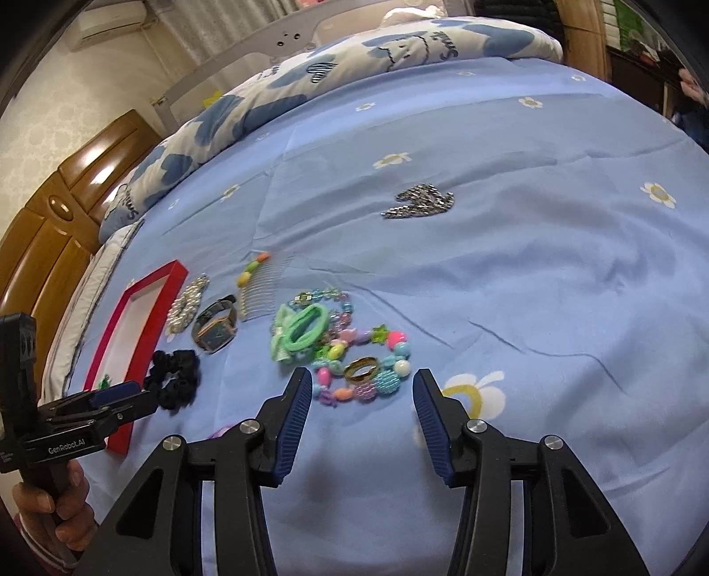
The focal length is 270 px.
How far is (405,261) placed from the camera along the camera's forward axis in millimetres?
210

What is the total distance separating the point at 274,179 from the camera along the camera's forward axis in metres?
0.402

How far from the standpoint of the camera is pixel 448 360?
0.150m

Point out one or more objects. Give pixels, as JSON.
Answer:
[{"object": "gold ring", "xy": [361, 368]}]

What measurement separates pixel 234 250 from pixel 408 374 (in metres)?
0.279

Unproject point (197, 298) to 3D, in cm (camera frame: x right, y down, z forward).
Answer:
(-19.6, -0.7, 28.6)

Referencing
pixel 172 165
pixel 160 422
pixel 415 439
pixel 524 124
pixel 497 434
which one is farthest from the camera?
pixel 172 165

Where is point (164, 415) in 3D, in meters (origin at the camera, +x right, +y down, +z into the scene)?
(-0.197, 0.112, 0.206)

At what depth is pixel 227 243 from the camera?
0.344m

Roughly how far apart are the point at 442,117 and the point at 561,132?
18.9 cm

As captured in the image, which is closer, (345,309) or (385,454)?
(385,454)

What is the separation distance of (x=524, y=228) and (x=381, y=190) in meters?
0.158

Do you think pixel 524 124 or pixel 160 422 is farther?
pixel 524 124

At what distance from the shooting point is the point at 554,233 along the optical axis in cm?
17.0

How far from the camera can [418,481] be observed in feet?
0.366

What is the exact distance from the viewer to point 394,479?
0.116 meters

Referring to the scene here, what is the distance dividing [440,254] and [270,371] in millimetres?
157

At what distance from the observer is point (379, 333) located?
0.580 feet
